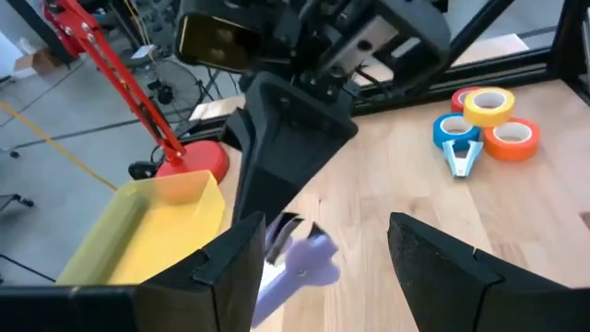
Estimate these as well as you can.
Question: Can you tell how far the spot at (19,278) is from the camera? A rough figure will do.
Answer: Somewhere near 1.9 m.

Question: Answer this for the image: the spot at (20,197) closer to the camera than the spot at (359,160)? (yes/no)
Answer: No

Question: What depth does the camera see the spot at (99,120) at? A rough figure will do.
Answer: It's 3.4 m away.

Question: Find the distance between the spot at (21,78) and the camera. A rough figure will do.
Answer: Roughly 5.0 m from the viewpoint.

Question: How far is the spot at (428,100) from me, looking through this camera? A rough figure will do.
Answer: Looks like 0.5 m.

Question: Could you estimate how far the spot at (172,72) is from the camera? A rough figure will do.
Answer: Its depth is about 2.3 m.

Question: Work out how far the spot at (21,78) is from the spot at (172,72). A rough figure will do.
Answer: Roughly 4.7 m.

